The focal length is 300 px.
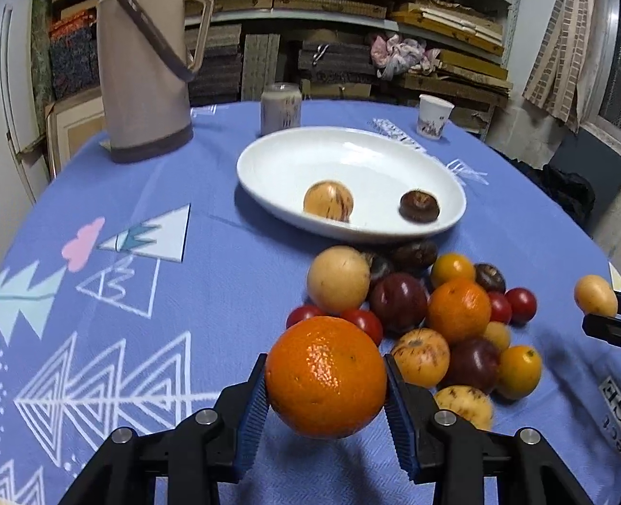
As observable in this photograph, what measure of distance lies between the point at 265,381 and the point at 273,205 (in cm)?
16.7

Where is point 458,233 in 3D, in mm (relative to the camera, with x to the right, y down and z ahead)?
(162, -24, 297)

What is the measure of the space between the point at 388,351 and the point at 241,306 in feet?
0.36

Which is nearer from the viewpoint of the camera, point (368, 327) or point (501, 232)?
point (368, 327)

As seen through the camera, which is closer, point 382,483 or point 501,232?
point 382,483

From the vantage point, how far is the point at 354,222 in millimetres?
285

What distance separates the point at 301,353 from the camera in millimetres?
92

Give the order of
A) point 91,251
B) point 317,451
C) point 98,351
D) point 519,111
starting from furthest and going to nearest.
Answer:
point 519,111 → point 91,251 → point 98,351 → point 317,451

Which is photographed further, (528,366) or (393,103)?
(393,103)

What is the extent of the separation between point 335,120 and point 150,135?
0.35m

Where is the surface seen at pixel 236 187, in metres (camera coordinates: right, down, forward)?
(-0.086, -0.077, 0.332)

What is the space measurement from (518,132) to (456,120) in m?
0.43

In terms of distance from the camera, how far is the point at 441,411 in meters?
0.07

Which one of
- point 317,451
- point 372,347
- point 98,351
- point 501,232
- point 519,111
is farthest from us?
point 519,111

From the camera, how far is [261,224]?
283 mm

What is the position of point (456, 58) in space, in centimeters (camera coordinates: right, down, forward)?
(73.8, -105.9, 117.6)

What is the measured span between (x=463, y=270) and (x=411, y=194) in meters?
0.11

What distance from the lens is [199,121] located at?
0.53m

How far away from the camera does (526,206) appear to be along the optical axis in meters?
0.38

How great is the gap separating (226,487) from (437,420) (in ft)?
0.40

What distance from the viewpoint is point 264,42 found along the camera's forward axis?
111.7 cm

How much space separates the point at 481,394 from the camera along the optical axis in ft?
0.41

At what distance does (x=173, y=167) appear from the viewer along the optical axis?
0.38 m
